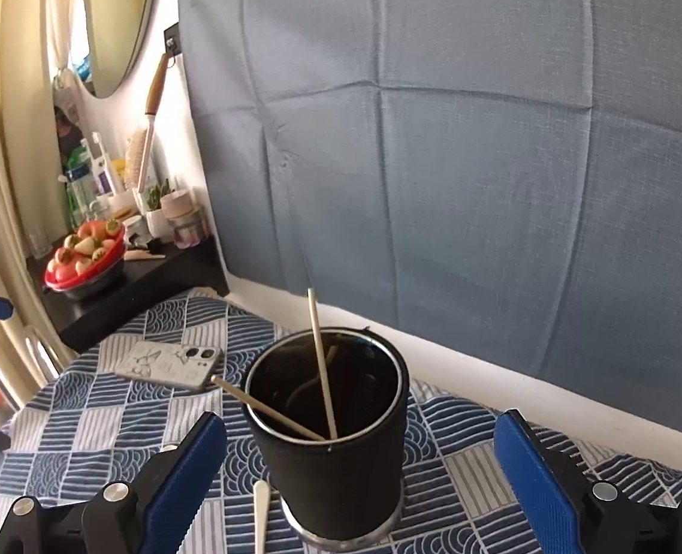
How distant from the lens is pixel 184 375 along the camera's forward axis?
0.45 metres

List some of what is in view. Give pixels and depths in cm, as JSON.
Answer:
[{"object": "grey-blue fabric panel", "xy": [477, 126], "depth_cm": 30.5}, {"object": "dark shelf", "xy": [141, 283], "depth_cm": 58.1}]

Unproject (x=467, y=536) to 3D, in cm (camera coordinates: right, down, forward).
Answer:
(10.9, 22.3, 24.9)

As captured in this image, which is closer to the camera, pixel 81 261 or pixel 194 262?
pixel 81 261

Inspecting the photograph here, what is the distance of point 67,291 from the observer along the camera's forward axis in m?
0.51

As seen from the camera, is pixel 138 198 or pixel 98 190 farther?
pixel 98 190

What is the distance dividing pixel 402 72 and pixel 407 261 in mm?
215

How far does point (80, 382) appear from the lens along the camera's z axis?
1.478ft

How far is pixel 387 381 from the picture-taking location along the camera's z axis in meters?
0.24

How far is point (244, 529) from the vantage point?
27.1 centimetres

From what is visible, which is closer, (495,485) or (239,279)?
(495,485)

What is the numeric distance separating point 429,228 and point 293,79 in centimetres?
24.4

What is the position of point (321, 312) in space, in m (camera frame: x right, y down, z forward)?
(-0.030, 0.055, 0.567)

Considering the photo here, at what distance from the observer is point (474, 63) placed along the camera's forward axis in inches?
10.91

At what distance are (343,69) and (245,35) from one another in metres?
0.18

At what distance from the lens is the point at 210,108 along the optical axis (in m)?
0.53

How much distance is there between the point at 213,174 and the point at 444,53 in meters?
0.44

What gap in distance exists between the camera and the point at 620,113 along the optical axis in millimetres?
215
